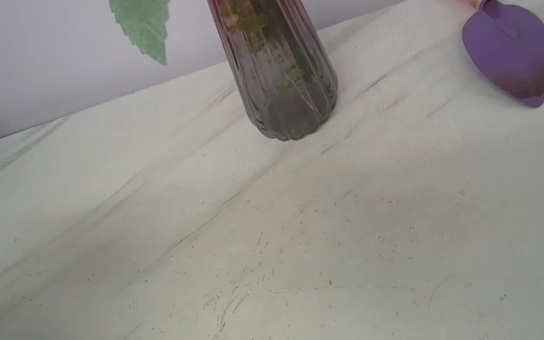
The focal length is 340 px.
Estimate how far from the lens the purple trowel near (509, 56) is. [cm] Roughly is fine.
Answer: 31 cm.
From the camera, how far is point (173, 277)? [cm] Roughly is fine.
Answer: 34 cm.
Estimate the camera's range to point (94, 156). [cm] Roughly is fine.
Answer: 49 cm.
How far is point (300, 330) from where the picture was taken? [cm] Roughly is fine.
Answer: 27 cm.
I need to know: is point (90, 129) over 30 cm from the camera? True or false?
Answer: True.
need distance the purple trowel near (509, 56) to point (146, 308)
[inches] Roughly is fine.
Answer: 16 in.
